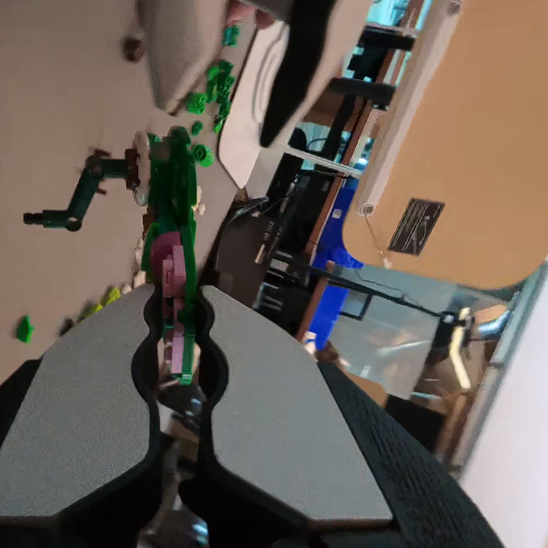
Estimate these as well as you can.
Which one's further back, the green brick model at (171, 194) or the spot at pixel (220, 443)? green brick model at (171, 194)
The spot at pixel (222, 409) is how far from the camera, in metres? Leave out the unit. 0.080
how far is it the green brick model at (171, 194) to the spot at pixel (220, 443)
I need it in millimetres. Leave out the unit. 106
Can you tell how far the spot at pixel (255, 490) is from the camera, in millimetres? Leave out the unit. 66
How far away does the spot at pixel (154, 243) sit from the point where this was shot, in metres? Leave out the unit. 0.134
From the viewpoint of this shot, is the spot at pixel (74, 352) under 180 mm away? yep
